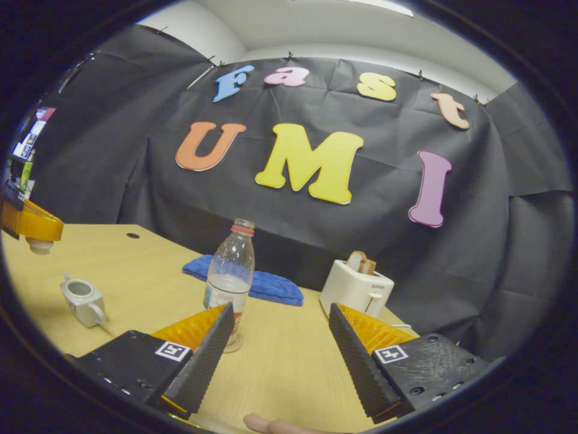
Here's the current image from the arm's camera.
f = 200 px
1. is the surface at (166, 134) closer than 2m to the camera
Yes.
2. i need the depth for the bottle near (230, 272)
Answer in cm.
Around 21.9cm.
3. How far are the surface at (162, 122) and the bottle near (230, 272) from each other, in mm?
roughly 1342mm
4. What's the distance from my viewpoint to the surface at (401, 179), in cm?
The depth is 58.3cm.
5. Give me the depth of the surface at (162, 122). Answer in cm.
94.8cm.
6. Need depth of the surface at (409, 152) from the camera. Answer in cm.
About 59.4cm from the camera.
